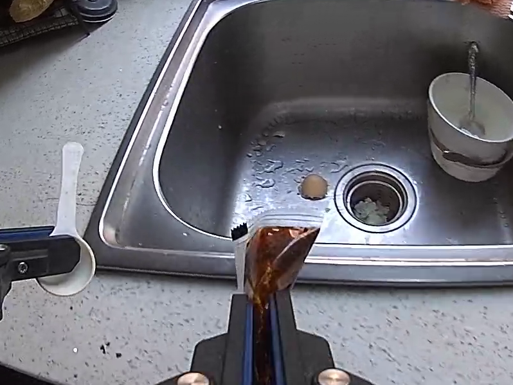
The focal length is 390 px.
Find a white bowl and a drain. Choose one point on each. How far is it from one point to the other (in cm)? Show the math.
White bowl: pixel (497, 111), depth ~ 41.7 cm
Drain: pixel (375, 198), depth ~ 49.6 cm
Gap across the image ~ 18.2 cm
Depth gap = 49.6 - 41.7 = 7.9 cm
Straight-line distance = sqrt(gap across the image**2 + depth gap**2) = sqrt(18.2**2 + 7.9**2) = 19.8 cm
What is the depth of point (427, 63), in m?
0.483
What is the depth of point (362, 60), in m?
0.502
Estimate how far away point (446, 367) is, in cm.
18.5
